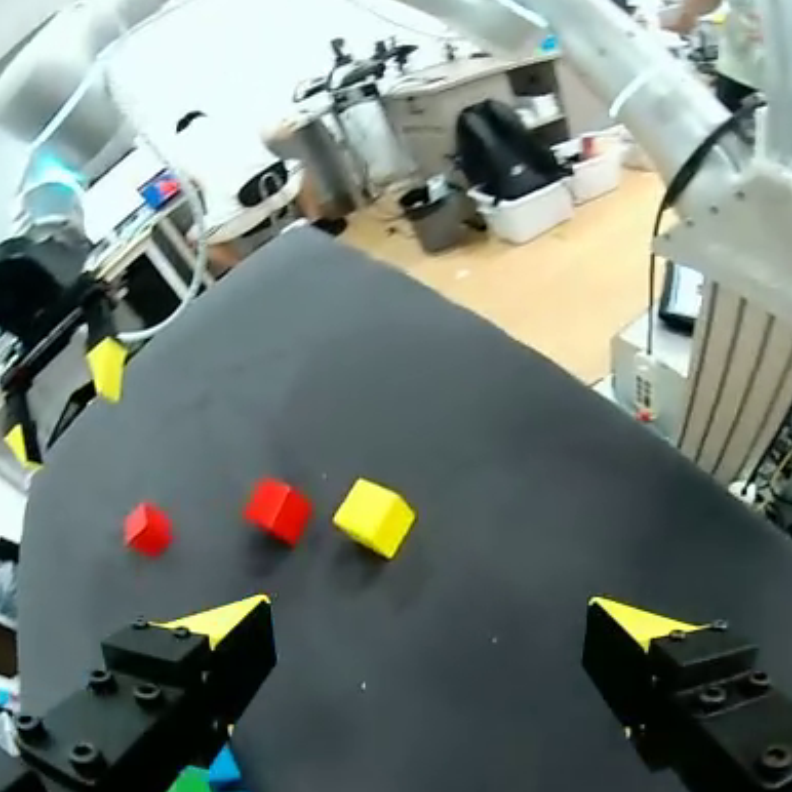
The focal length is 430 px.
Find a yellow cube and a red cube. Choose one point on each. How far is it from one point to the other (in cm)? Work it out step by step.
Yellow cube: at (376, 518), depth ≈ 23.7 cm
Red cube: at (280, 509), depth ≈ 26.5 cm
Difference across the image ≈ 6.7 cm
Depth difference = 26.5 − 23.7 = 2.8 cm
Straight-line distance = √(difference across the image² + depth difference²) = √(6.7² + 2.8²) = 7.3 cm
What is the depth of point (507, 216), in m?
1.583
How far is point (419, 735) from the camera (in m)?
0.190
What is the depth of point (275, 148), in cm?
207.3
